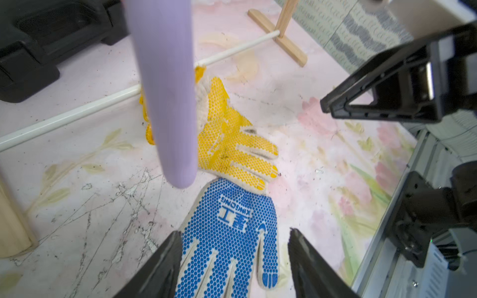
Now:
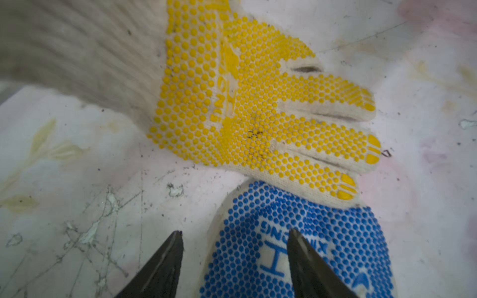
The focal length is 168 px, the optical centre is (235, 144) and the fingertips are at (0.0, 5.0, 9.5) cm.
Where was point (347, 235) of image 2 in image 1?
[258, 205]
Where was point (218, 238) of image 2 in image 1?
[200, 201]
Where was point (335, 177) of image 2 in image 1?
[257, 180]
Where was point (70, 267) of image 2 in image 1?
[118, 205]
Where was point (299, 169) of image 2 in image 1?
[242, 174]
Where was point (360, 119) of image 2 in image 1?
[270, 158]
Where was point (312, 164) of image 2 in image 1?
[248, 173]
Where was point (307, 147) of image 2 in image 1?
[246, 166]
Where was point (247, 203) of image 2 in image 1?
[216, 187]
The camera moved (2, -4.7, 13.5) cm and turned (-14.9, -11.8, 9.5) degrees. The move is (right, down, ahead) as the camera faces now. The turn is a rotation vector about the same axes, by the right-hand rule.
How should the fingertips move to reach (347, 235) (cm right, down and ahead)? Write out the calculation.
Same point in image 1: (258, 205)
Lens distortion: small
Without the rotation = (258, 205) rotated by (14.9, 11.8, -9.5) degrees = (299, 153)
Disparity in y = 153 − 235 = -82 px
Pixels from centre = 153 − 144 = 9 px
Depth = (focal length × move down − pixels from centre × move ahead) / disparity = (168 × (-4.7) − 9 × 13.5) / (-82) = (-789.6 − 121.5) / (-82) = -911.1 / (-82) = 11.1 cm
Right of the camera ≈ 7.5 cm
Down from the camera ≈ 5.6 cm
Offset = (right, down, depth) − fingertips = (7.5, 5.6, 11.1) − (0.0, 5.0, 9.5) = (7.5, 0.6, 1.6) cm
Is that point where the fingertips would close? no
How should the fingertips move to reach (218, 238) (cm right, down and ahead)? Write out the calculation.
Same point in image 1: (200, 201)
Lens distortion: small
Without the rotation = (200, 201) rotated by (14.9, 11.8, -9.5) degrees = (242, 157)
Disparity in y = 157 − 238 = -81 px
Pixels from centre = 157 − 144 = 13 px
Depth = (focal length × move down − pixels from centre × move ahead) / disparity = (168 × (-4.7) − 13 × 13.5) / (-81) = (-789.6 − 175.5) / (-81) = -965.1 / (-81) = 11.9 cm
Right of the camera ≈ -1.2 cm
Down from the camera ≈ 6.3 cm
Offset = (right, down, depth) − fingertips = (-1.2, 6.3, 11.9) − (0.0, 5.0, 9.5) = (-1.2, 1.3, 2.4) cm
Is that point where the fingertips would close? no
